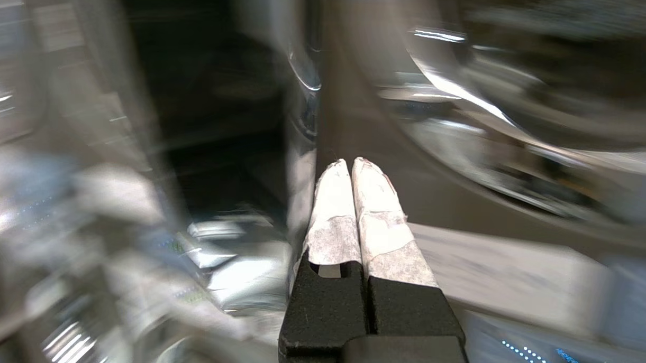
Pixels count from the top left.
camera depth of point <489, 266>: 39.1 cm
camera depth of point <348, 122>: 43.2 cm
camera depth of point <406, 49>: 35.3 cm
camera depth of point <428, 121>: 37.1 cm
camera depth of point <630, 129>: 28.0 cm
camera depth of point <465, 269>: 40.9 cm
